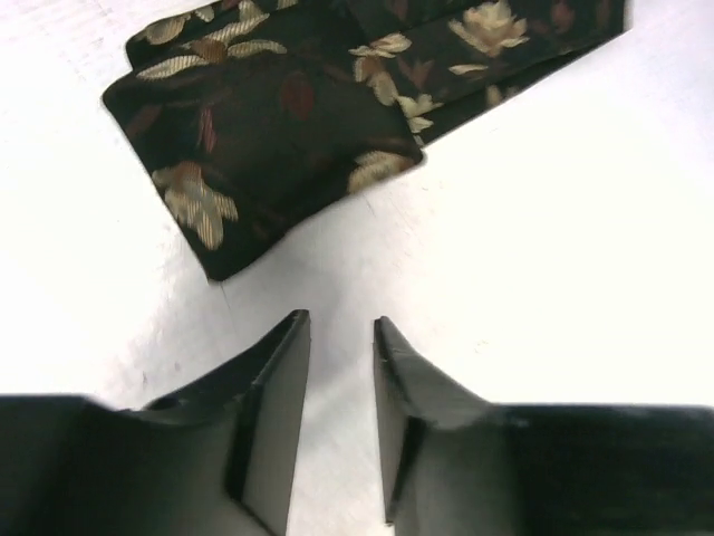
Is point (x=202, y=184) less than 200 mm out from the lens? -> yes
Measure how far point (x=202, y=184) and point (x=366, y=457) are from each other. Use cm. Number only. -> 13.5
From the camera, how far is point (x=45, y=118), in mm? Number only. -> 147
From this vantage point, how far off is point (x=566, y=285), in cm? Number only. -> 21.8
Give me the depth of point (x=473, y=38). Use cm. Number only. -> 17.9
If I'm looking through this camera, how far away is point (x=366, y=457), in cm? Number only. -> 19.2
